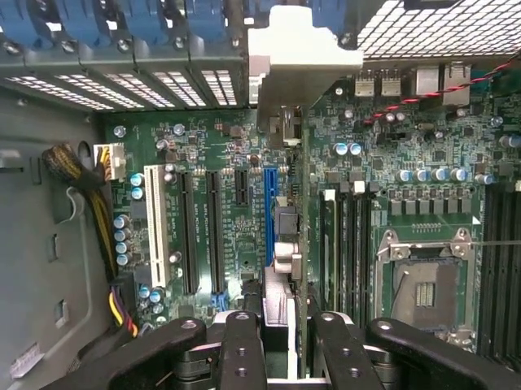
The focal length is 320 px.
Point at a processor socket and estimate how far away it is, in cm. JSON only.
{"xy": [423, 288], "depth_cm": 24.4}
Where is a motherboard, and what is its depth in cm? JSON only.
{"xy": [408, 137], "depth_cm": 23.0}
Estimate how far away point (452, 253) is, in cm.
23.7
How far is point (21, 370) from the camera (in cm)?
14.8
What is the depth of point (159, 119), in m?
0.227
